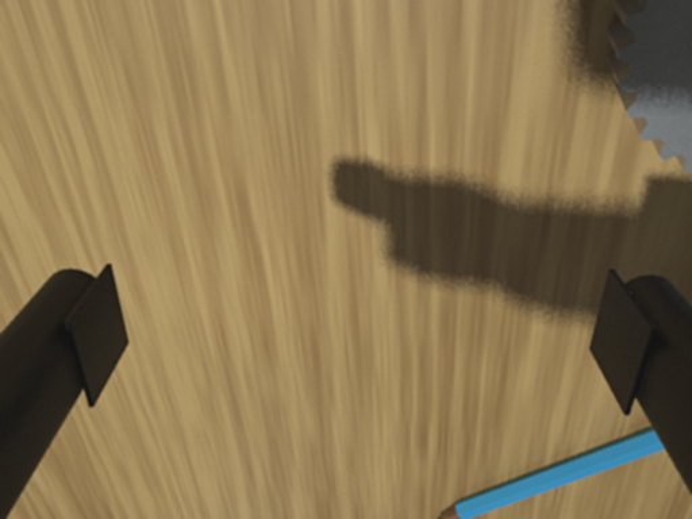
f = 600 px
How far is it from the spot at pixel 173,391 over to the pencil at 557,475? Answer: approximately 150 mm
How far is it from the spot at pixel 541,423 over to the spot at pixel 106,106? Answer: approximately 174 mm
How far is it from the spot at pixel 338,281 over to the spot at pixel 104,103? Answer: approximately 89 mm
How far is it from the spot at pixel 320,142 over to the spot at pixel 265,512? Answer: approximately 189 mm
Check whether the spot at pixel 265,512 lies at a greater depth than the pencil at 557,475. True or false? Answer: true
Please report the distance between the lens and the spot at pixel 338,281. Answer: approximately 192 mm
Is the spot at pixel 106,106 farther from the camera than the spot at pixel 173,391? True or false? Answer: false
